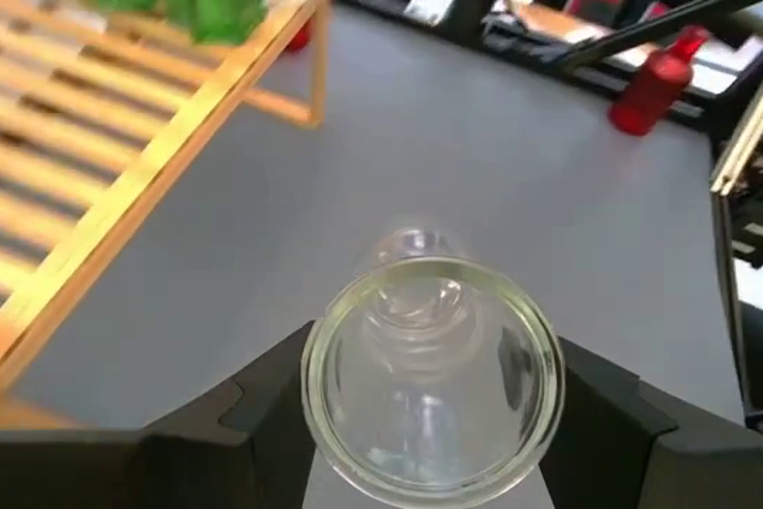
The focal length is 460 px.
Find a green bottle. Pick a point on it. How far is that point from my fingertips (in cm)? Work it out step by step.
Where the fingertips would meet: at (416, 339), depth ~ 11.0 cm
Green bottle: at (226, 20), depth ~ 29.5 cm
Forward = object depth - fingertip depth = 29.5 - 11.0 = 18.5 cm
Right of the fingertips ~ -10.6 cm
Down from the fingertips ~ -17.4 cm
Total distance = sqrt(forward**2 + right**2 + down**2) = sqrt(18.5**2 + (-10.6)**2 + (-17.4)**2) = 27.5 cm
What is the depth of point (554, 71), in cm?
61.9
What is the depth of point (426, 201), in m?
0.483
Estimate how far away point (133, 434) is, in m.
0.035
